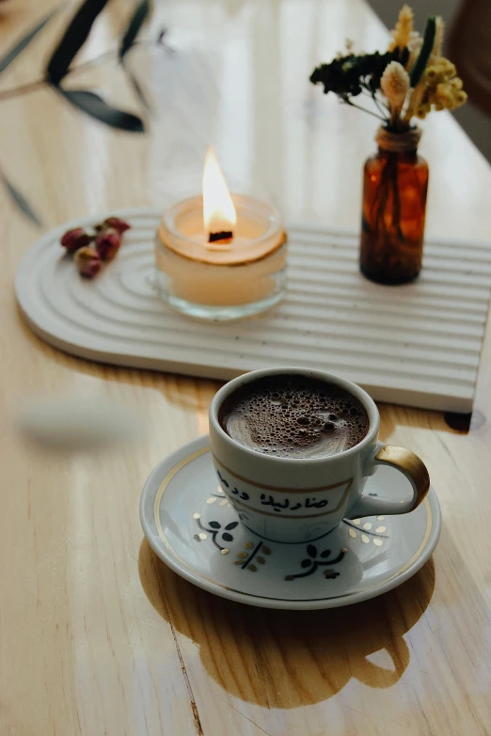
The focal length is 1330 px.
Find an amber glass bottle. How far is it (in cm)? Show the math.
Location: (394, 209)
Opposite edges: (388, 282), (398, 133)
Size in pixels = sqrt((398 - 388)^2 + (282 - 133)^2) = 149 px
Physical size ≈ 7.9 cm
Distance from the camera = focal length * physical size / size in pixels = 1330 * 7.9 / 149 = 70.5 cm
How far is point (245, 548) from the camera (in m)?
0.52
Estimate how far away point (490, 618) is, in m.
0.50
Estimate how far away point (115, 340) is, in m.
0.67
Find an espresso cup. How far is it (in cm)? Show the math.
Location: (308, 480)
Opposite edges: (213, 463), (428, 484)
Size in pixels = sqrt((428 - 213)^2 + (484 - 463)^2) = 216 px
Physical size ≈ 8.1 cm
Distance from the camera = focal length * physical size / size in pixels = 1330 * 8.1 / 216 = 49.9 cm
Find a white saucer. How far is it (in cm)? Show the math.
Location: (276, 564)
Opposite edges: (143, 522), (425, 561)
Size in pixels = sqrt((425 - 143)^2 + (561 - 522)^2) = 285 px
Physical size ≈ 11.1 cm
Distance from the camera = focal length * physical size / size in pixels = 1330 * 11.1 / 285 = 51.8 cm
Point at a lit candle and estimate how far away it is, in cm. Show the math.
Location: (221, 252)
Opposite edges: (208, 150), (232, 318)
Size in pixels = sqrt((232 - 208)^2 + (318 - 150)^2) = 170 px
Physical size ≈ 8.8 cm
Distance from the camera = focal length * physical size / size in pixels = 1330 * 8.8 / 170 = 68.8 cm
